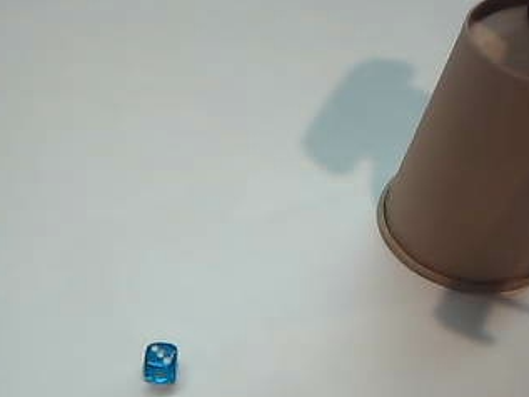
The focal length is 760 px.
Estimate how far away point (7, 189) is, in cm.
33.8
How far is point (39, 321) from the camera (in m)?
0.29
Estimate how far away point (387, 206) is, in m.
0.31
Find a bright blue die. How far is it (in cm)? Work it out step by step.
Pixel: (161, 356)
Edges: (161, 342), (161, 384)
Apparent span = 384 - 342 = 42 px
True span ≈ 1.5 cm
Distance from the camera = focal length · true span / apparent span = 760 · 1.5 / 42 = 27.1 cm
